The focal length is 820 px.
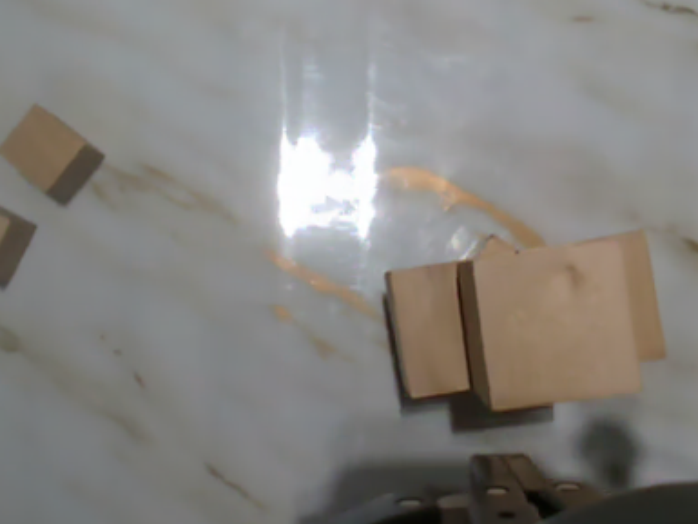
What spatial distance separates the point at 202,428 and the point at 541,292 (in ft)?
0.682

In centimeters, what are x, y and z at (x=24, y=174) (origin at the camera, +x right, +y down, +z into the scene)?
(-14.9, -4.0, 38.3)

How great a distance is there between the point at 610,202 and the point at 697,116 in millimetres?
61

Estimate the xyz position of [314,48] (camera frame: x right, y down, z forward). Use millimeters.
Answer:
(-17, -107, 413)

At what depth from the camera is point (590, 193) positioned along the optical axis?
16.08 inches

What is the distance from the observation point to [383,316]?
406 mm

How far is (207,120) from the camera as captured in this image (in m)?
0.411

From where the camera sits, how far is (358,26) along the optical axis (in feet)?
1.356

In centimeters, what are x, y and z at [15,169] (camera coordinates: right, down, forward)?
(-15.4, -4.2, 38.3)

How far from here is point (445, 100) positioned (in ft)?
1.349

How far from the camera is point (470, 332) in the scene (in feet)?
0.964

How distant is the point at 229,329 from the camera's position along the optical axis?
0.407 meters

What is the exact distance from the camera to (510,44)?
0.412 metres

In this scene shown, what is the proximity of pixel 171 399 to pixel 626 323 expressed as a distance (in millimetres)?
233

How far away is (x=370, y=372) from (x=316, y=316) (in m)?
0.039

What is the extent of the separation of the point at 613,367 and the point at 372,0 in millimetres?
235

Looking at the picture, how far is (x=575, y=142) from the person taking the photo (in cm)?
41.0

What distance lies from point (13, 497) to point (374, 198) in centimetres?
23.0
